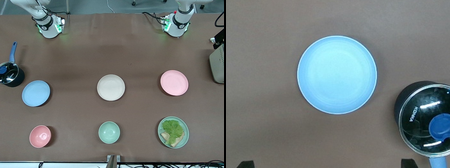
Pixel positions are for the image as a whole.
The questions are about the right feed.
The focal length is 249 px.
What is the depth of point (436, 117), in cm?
57.8
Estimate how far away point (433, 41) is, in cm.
62.7
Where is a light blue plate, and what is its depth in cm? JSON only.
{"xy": [336, 75], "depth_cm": 63.9}
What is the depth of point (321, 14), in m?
0.627
